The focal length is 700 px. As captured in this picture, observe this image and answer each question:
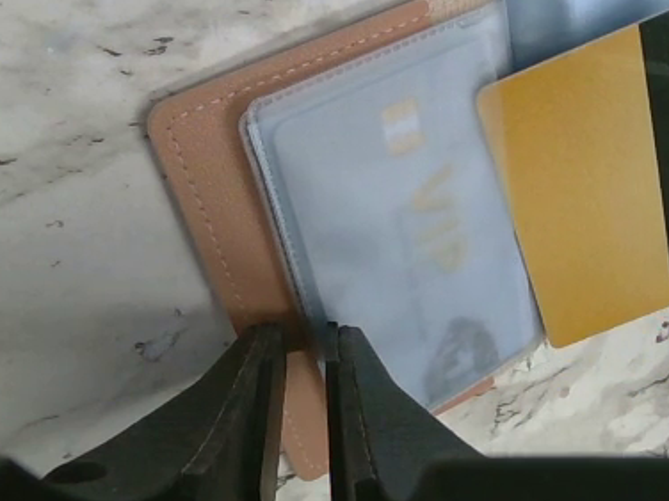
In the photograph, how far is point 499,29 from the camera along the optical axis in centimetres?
14.1

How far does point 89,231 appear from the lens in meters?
0.127

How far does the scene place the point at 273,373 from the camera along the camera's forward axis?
0.128 metres

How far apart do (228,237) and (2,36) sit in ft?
0.171

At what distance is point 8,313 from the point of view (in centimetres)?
12.5

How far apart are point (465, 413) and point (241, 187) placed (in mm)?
104

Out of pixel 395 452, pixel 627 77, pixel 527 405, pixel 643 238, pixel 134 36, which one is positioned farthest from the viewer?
pixel 527 405

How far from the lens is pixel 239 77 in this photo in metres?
0.126

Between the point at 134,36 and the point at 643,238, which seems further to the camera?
the point at 643,238

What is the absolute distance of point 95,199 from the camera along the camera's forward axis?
125 millimetres

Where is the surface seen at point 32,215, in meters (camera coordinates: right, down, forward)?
(-0.052, -0.006, 0.121)

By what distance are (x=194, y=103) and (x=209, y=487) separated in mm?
76

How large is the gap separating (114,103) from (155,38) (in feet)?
0.043

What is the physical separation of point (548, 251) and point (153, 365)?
0.314 ft

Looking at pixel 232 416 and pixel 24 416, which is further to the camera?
pixel 24 416

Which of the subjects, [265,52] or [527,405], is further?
[527,405]

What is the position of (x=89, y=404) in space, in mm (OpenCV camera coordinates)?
(-50, 31, 141)

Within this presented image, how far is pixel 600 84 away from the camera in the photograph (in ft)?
0.476

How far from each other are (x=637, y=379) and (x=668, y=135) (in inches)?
4.38

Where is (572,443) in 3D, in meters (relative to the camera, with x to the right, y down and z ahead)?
(0.080, 0.065, 0.233)

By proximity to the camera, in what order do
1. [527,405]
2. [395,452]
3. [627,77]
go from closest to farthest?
[395,452], [627,77], [527,405]

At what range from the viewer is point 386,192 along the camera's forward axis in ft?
0.467

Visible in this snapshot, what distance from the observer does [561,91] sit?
0.145 meters
